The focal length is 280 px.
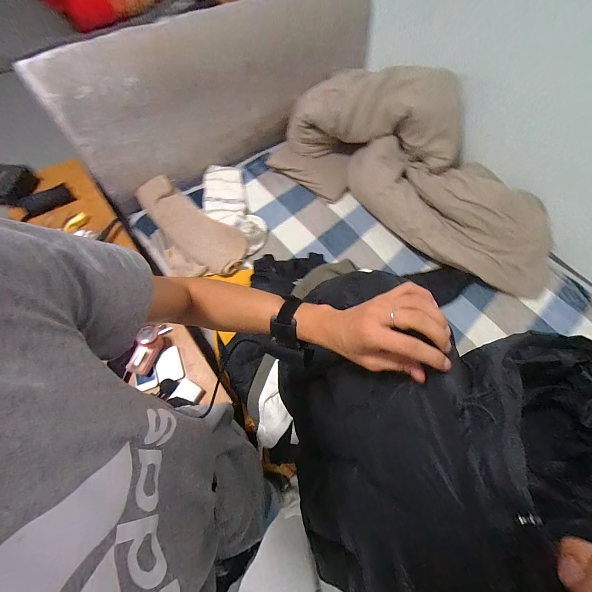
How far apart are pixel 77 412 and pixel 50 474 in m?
0.036

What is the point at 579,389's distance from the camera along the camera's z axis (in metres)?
0.304

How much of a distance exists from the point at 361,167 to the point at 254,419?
3.778ft

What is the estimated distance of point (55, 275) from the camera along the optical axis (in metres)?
0.197

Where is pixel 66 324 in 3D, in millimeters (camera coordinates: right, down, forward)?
(-168, 21, 204)

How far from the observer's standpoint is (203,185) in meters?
1.370

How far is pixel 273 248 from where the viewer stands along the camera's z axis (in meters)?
1.236

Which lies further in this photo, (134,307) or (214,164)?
(214,164)

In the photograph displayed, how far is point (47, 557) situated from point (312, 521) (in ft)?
2.196

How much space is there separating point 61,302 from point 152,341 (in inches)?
25.87

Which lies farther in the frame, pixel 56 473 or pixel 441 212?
pixel 441 212

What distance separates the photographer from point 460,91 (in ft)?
3.581

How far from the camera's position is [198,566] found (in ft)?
0.872

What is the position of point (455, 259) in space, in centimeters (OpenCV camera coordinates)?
(67.3, -15.4, 117.5)

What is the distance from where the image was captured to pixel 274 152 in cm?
139.6

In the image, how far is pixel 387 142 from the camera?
121.0 centimetres

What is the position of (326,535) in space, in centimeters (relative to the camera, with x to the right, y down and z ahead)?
(6.8, 53.3, 62.0)

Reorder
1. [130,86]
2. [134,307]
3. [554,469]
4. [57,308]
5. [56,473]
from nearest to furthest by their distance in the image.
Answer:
[56,473] < [57,308] < [134,307] < [554,469] < [130,86]

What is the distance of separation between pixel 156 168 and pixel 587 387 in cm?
153.7

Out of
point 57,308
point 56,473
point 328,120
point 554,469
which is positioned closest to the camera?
point 56,473

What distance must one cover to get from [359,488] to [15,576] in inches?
25.05

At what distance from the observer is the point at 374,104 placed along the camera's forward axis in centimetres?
114.1

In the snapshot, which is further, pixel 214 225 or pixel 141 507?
pixel 214 225
